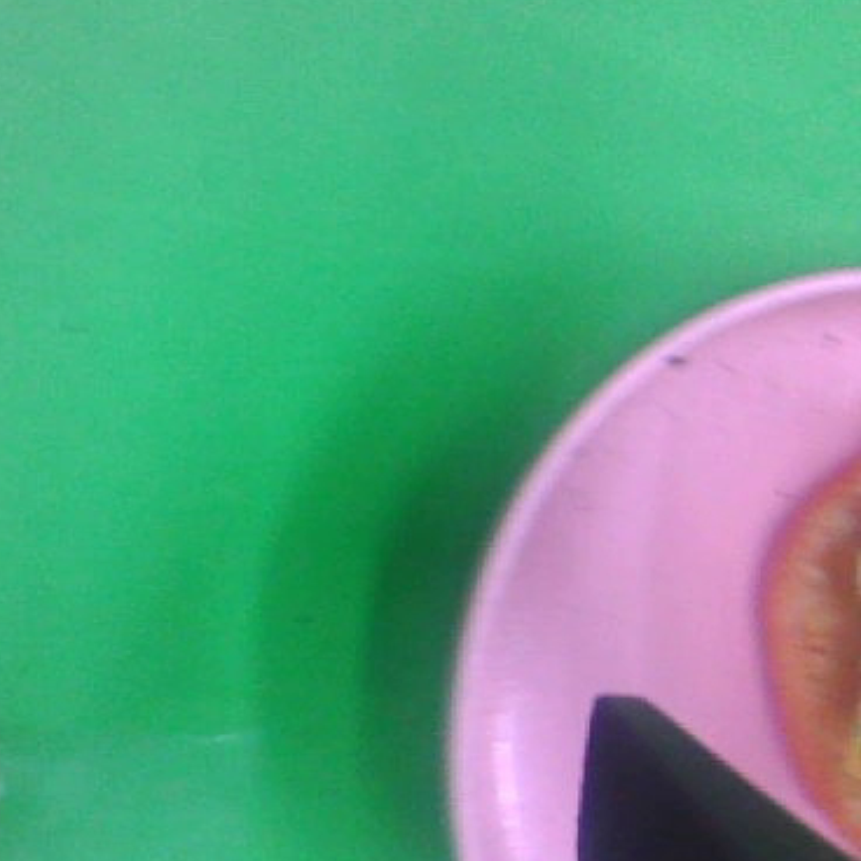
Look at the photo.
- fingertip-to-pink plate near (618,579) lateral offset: 7 centimetres to the right
